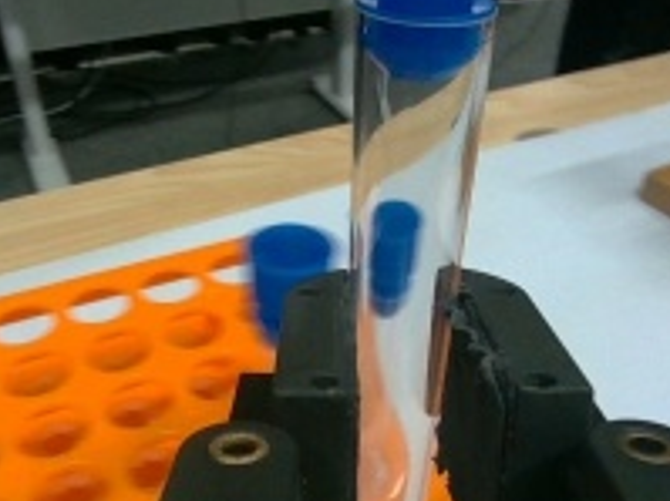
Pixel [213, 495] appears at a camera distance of 6.2 cm.
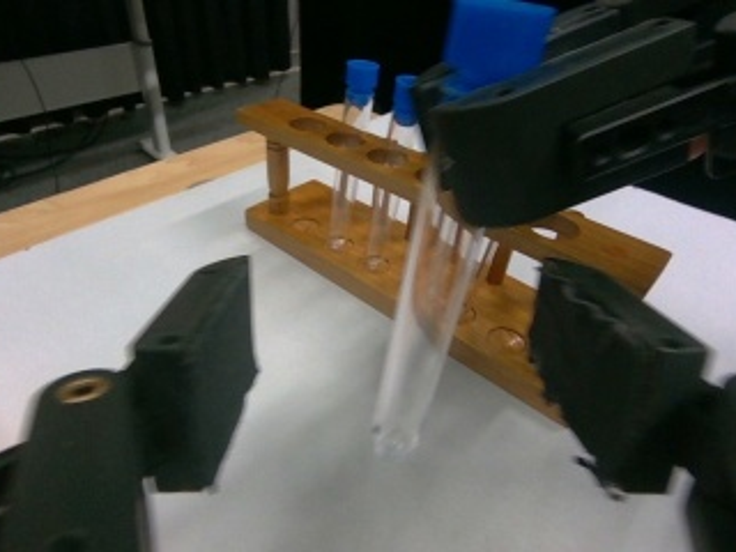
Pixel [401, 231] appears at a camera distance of 33.5 cm.
